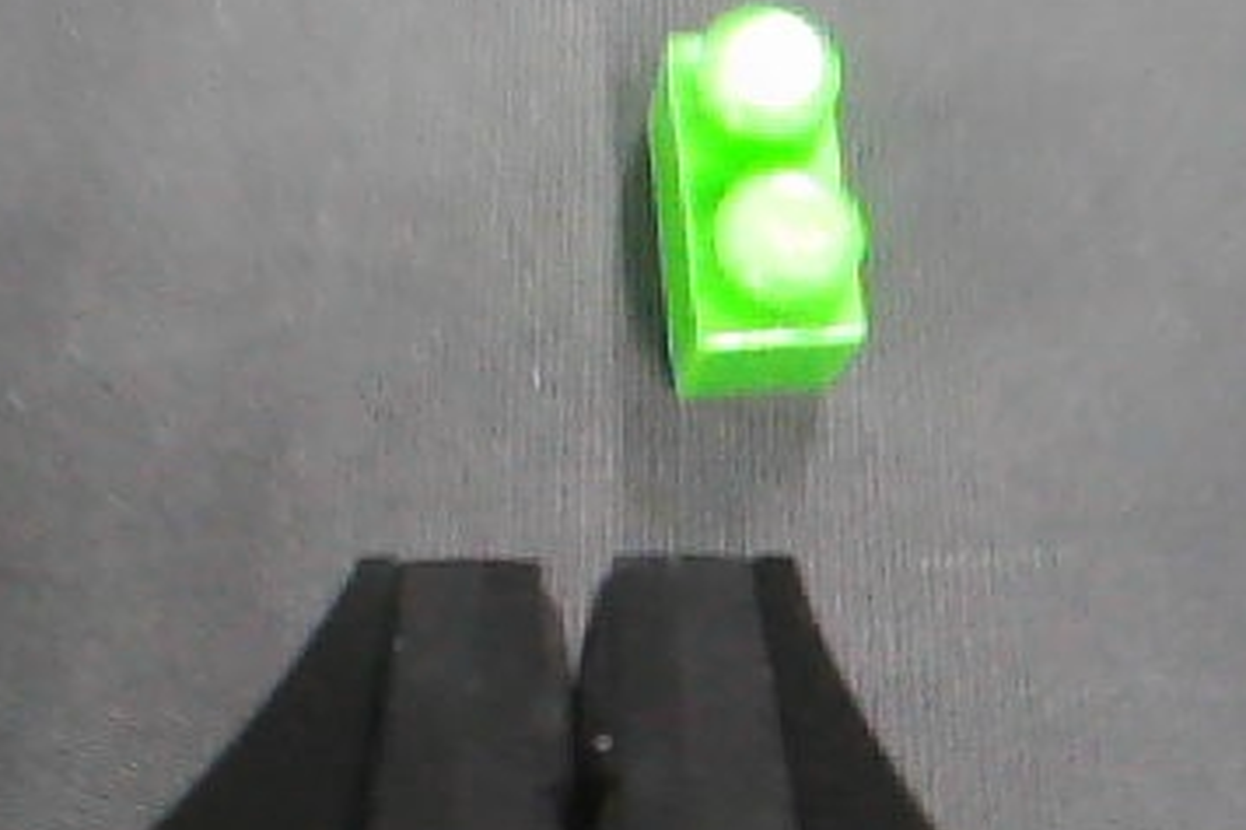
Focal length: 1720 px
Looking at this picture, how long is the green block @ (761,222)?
Estimated 7.6 cm.
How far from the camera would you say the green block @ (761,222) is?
Its depth is about 31.0 cm.
